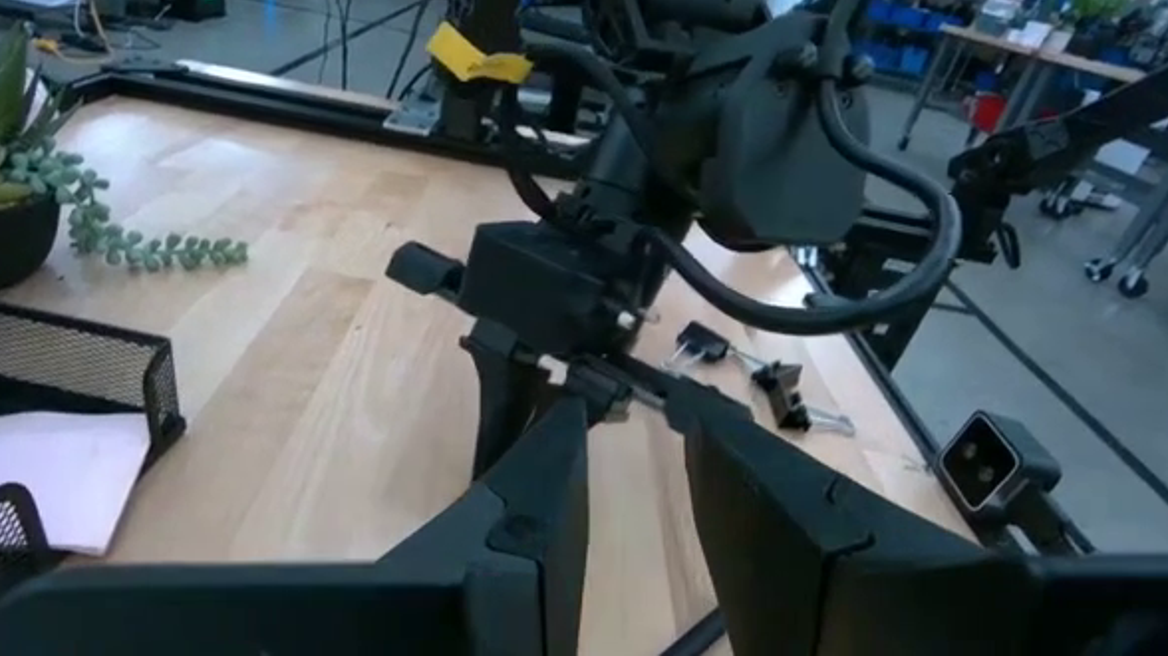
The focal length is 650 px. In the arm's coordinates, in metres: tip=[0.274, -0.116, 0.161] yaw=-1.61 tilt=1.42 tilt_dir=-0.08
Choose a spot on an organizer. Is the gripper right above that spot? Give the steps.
Organizer: at (20, 358)
Spot straight below the gripper: below the image
Error right in the image ≈ -0.235 m
Error up in the image ≈ 0.161 m
Image right, in the arm's axes = (cos(yaw), sin(yaw)) = (cos(-1.61), sin(-1.61)) = (-0.039, -0.999)
Image up, in the arm's axes = (-sin(yaw), cos(yaw)) = (0.999, -0.039)
Move = error right × image right + error up × image up = -0.235 × (-0.039, -0.999) + 0.161 × (0.999, -0.039) = (0.170, 0.228) m
Goal = tip + move = (0.274, -0.116) + (0.170, 0.228) = (0.444, 0.112) m
Distance to move = √(0.170² + 0.228²) = 0.284 m
Lined up (within 0.02 m)? 0.284 ≥ 0.02, so no
